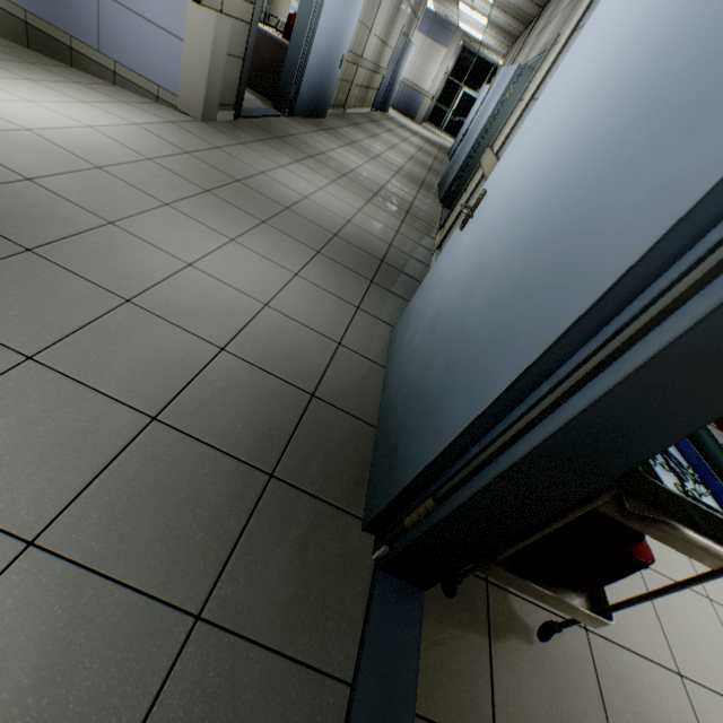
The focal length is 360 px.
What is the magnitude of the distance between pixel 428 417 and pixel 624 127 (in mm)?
953

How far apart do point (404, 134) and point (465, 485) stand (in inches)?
490

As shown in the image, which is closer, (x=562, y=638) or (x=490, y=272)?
(x=490, y=272)

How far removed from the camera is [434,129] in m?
17.7

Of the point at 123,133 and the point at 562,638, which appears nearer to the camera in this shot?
the point at 562,638

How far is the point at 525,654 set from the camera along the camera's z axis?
137 centimetres

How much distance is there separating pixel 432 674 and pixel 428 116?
71.9ft

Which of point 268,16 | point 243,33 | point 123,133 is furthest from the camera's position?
point 268,16

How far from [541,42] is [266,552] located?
644 cm

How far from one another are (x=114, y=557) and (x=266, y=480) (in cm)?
51

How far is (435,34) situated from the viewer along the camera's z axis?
1401 cm

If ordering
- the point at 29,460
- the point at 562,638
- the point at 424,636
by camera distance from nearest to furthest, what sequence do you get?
the point at 29,460 → the point at 424,636 → the point at 562,638

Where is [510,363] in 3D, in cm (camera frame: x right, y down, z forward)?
(38, 0, 92)

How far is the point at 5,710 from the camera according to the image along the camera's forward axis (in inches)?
31.1

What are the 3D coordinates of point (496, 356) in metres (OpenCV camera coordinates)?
(0.37, -0.01, 1.00)

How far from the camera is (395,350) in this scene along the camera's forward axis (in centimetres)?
214

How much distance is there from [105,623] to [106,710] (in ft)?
0.59

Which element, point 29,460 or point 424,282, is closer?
point 29,460

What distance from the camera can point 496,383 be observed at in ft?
3.08

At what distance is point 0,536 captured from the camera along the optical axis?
979 mm

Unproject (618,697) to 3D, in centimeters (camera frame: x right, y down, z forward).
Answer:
(100, 131, 140)

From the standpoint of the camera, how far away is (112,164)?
2572mm

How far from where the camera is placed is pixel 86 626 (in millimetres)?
930
